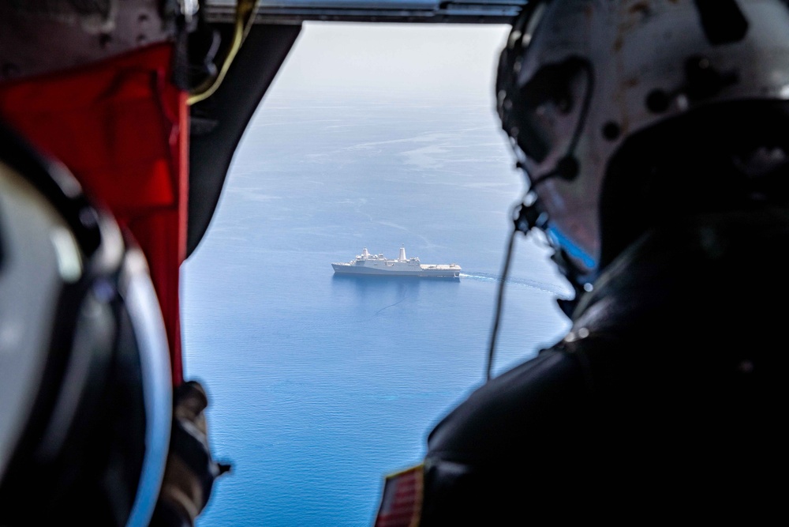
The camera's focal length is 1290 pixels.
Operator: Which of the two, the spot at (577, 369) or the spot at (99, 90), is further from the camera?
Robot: The spot at (99, 90)
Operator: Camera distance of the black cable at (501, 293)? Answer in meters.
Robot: 1.15m
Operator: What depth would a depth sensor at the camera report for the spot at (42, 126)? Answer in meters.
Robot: 1.21m
